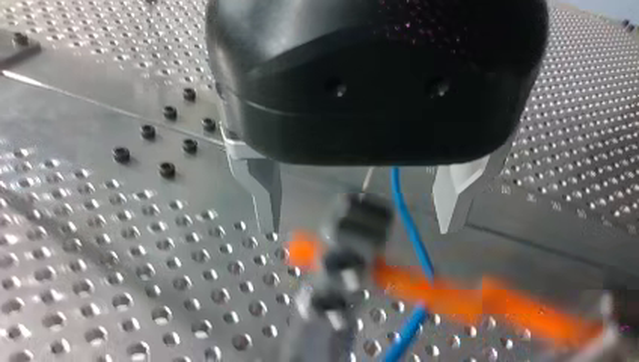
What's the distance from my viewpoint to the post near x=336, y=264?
About 262 mm.
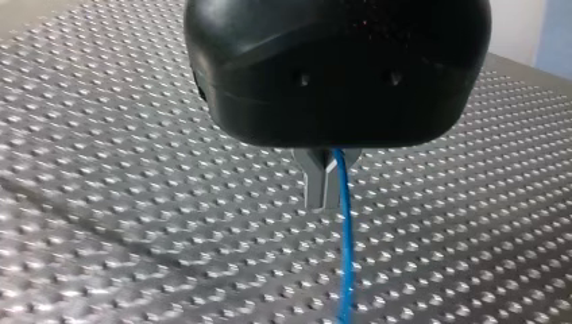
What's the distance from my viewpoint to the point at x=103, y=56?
About 421 mm.
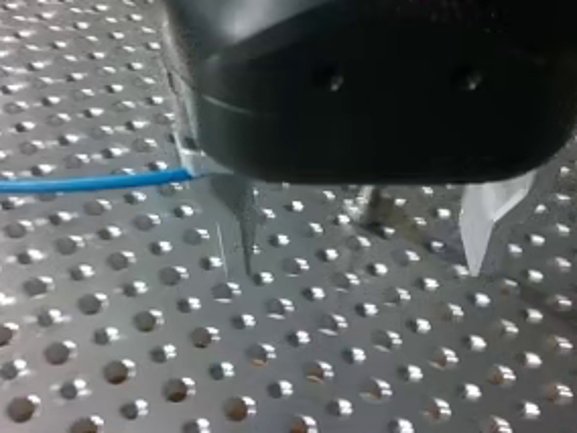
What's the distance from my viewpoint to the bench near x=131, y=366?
About 200 mm.
